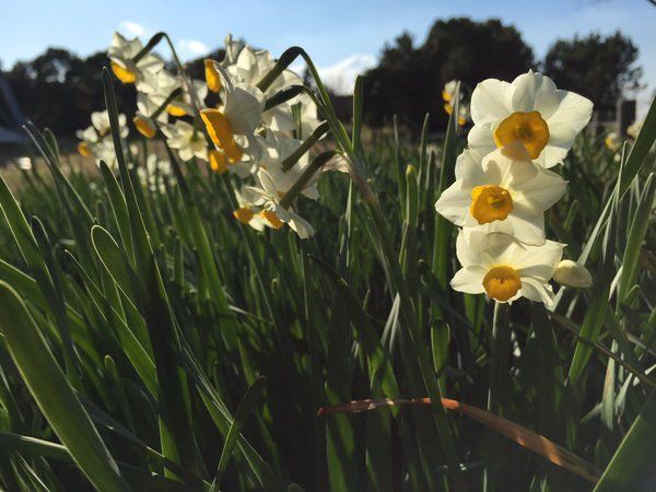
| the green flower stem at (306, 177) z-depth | 11 inches |
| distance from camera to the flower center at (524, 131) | 10 inches |
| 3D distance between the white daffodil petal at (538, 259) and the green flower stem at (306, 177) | 3 inches |
